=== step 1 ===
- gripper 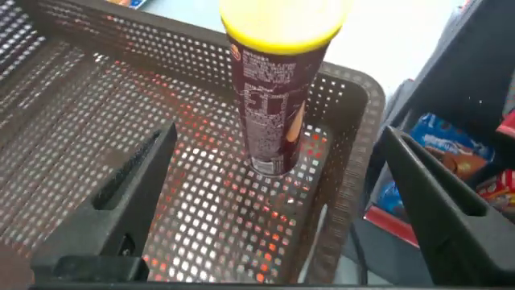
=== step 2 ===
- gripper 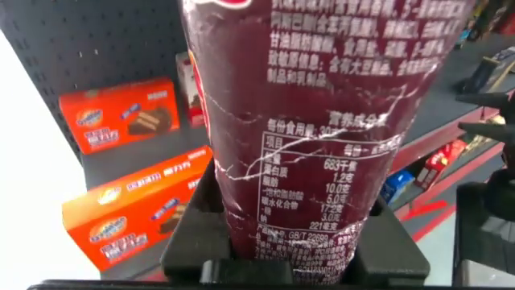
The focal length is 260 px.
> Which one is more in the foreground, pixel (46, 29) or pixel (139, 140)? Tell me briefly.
Pretty sure it's pixel (46, 29).
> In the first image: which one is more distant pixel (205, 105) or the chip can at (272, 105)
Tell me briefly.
Pixel (205, 105).
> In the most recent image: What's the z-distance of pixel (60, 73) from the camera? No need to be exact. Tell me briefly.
Maybe 41 cm.
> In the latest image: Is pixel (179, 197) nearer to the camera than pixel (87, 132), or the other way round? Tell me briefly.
Pixel (179, 197), by the look of it.
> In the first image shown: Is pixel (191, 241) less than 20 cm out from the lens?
nope
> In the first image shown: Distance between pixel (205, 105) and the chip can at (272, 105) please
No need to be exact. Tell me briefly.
approx 21 cm
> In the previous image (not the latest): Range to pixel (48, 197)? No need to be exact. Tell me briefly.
Looks like 33 cm.
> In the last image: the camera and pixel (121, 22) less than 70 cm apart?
yep
